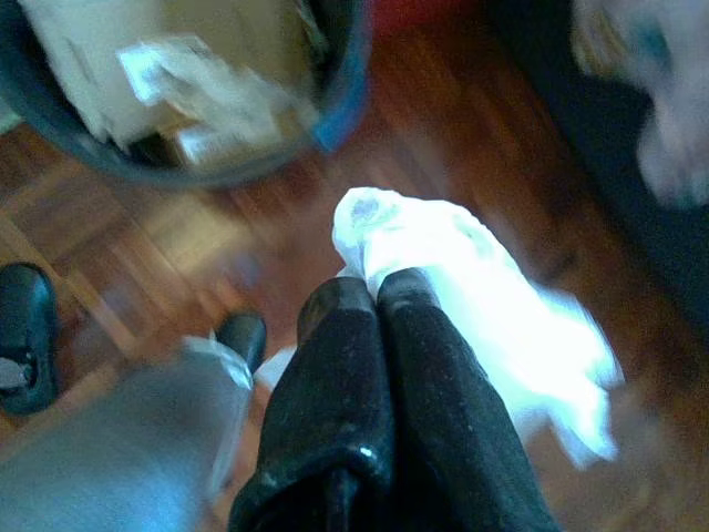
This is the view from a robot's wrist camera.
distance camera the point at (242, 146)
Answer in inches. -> 17.2in from the camera.
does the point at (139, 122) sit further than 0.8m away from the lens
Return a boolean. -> false
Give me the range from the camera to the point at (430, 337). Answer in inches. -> It's roughly 2.6in from the lens.
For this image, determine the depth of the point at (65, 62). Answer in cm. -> The point at (65, 62) sits about 37.9cm away.
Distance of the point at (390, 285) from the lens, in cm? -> About 8.2cm from the camera.
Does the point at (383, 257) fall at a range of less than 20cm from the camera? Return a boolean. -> true
